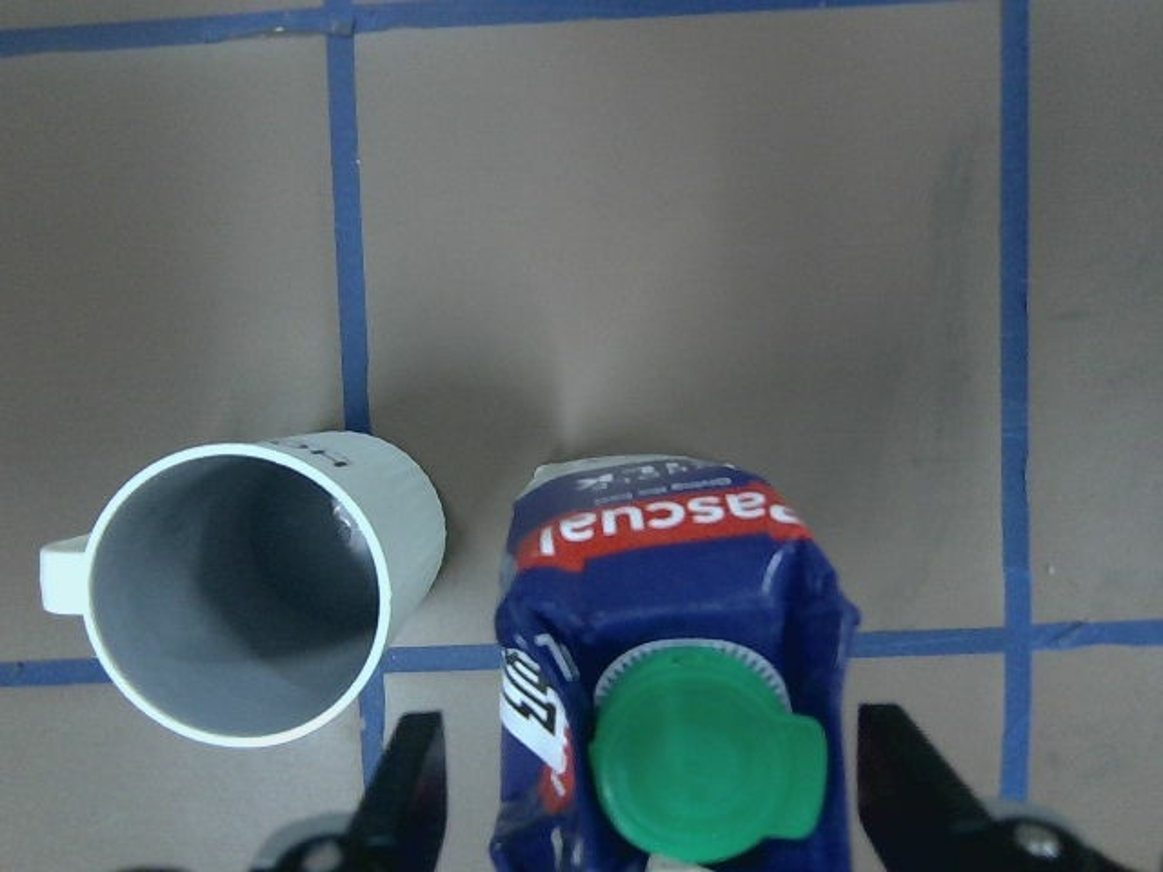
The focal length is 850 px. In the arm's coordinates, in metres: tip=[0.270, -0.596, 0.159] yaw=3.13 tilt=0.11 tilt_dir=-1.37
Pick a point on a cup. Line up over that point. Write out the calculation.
Cup: at (244, 582)
Spot straight below the gripper: (647, 740)
Gap right in the image ≈ -0.140 m
Gap up in the image ≈ 0.008 m
Image right, in the arm's axes = (cos(yaw), sin(yaw)) = (cos(3.13), sin(3.13)) = (-1.000, 0.012)
Image up, in the arm's axes = (-sin(yaw), cos(yaw)) = (-0.012, -1.000)
Move = gap right * image right + gap up * image up = -0.140 * (-1.000, 0.012) + 0.008 * (-0.012, -1.000) = (0.140, -0.010) m
Target = tip + move = (0.270, -0.596) + (0.140, -0.010) = (0.410, -0.606) m
Length of the move = sqrt(0.140^2 + (-0.010)^2) = 0.140 m
Lined up to begin with (within 0.02 m)? 0.140 >= 0.02, so no
